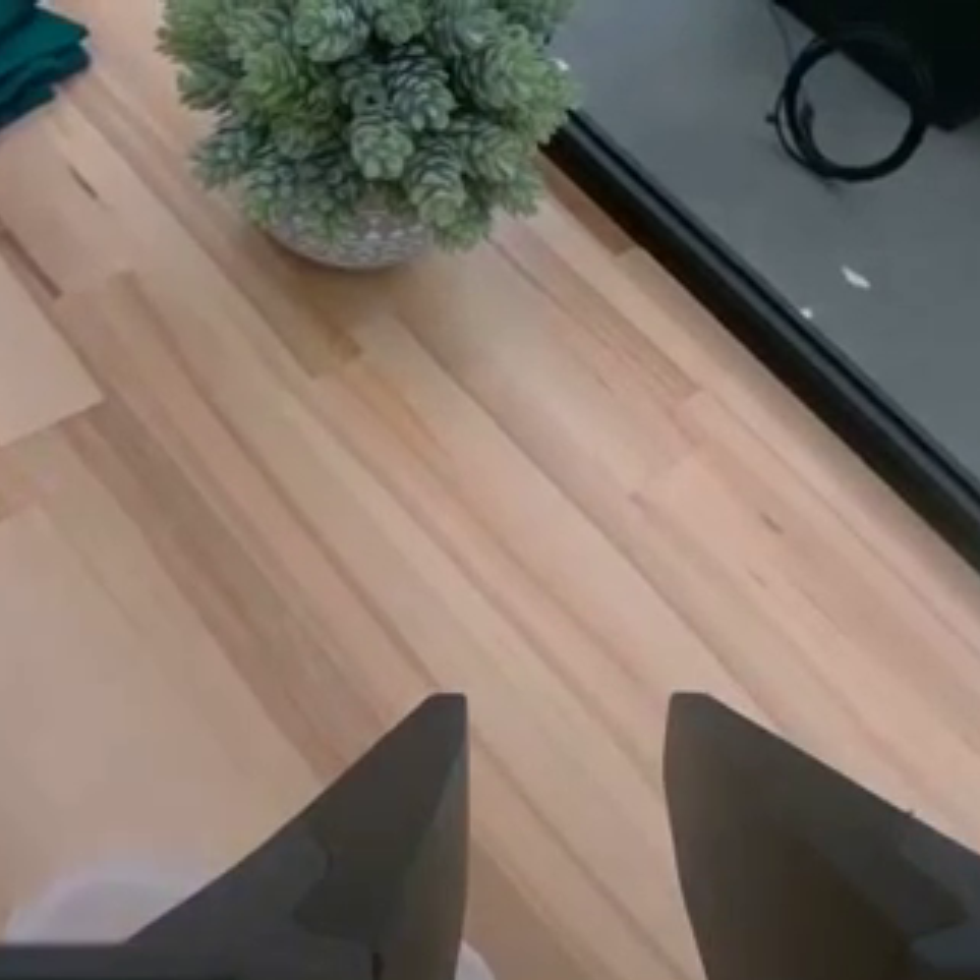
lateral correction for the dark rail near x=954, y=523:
right
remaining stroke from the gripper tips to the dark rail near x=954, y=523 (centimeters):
31.0
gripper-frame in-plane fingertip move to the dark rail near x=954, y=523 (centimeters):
right: 19.0 and down: 8.1
